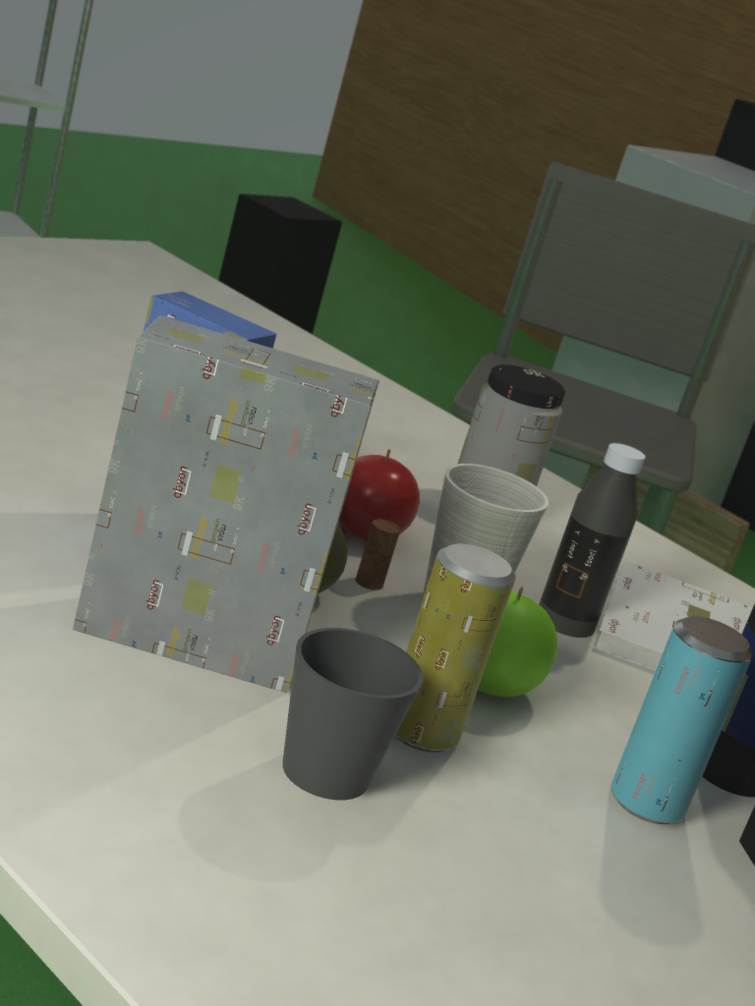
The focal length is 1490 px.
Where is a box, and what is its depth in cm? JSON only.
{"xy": [221, 501], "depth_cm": 96.8}
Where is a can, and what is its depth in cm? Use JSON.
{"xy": [680, 719], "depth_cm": 95.7}
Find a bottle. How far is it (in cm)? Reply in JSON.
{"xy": [594, 544], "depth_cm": 119.1}
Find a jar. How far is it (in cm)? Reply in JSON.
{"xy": [514, 421], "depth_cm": 134.8}
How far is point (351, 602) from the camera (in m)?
1.17
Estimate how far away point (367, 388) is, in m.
0.96
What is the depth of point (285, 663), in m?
1.01
